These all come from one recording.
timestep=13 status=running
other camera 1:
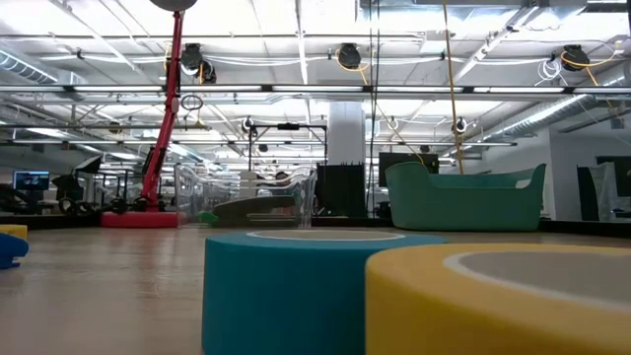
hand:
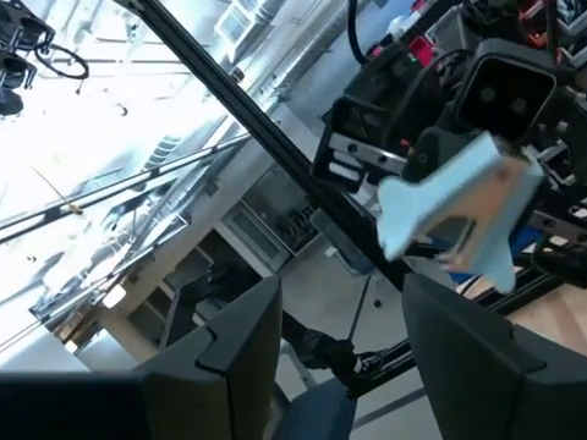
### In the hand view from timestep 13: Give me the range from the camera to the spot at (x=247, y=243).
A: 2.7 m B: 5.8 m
B

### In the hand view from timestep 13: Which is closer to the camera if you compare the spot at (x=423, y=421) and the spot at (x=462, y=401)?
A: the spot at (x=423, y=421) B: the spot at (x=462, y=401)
B

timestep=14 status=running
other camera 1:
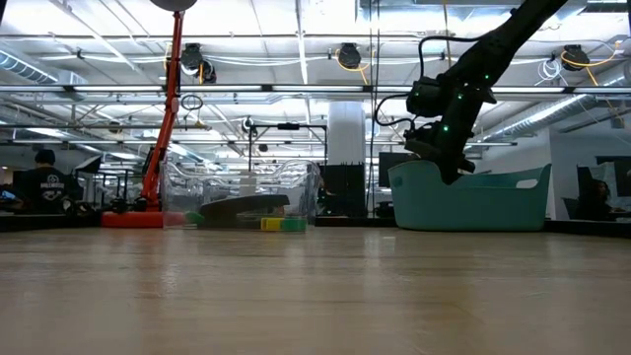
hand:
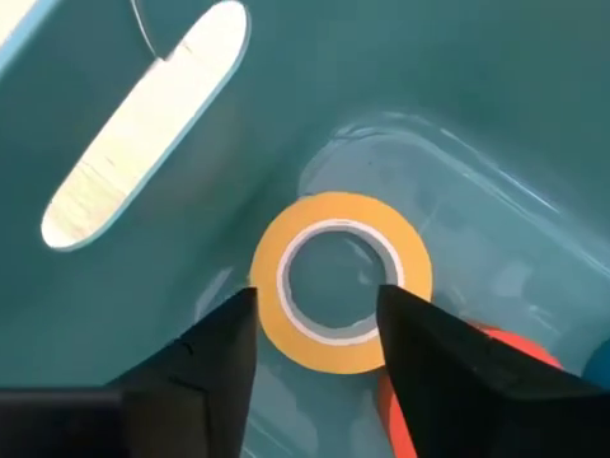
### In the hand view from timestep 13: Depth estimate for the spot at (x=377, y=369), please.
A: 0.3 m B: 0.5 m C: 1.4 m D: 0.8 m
D

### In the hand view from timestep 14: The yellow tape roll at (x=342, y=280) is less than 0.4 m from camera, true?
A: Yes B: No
A

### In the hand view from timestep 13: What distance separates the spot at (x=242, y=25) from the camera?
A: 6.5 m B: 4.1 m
B

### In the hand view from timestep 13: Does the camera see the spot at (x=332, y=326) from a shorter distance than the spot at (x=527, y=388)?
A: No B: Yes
A

